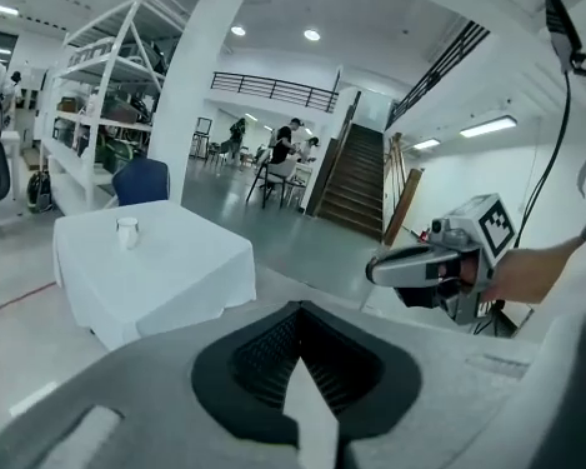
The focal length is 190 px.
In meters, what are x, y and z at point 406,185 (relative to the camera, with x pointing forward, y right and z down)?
(2.600, 1.784, -0.735)

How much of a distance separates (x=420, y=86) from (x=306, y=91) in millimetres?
3963

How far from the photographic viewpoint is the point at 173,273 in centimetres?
56.9

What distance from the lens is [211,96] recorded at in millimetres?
6043

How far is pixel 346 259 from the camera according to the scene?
6.783 feet

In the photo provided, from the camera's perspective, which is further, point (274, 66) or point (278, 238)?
point (274, 66)

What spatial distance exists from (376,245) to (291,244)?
1452mm

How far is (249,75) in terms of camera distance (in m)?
5.53

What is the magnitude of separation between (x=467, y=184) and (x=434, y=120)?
4.546 ft

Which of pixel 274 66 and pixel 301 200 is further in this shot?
pixel 274 66

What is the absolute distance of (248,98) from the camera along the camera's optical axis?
5.87 metres

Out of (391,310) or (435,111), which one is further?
(435,111)

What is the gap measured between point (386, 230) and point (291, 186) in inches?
69.22

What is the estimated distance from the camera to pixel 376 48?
3.88 meters

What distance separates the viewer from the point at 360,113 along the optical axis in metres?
5.74

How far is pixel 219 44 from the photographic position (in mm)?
1019

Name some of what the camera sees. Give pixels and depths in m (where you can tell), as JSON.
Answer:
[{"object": "table", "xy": [175, 273], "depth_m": 0.572}, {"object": "cup", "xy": [126, 233]}]

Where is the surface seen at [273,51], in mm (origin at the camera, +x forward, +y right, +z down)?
(5161, -858, -6759)
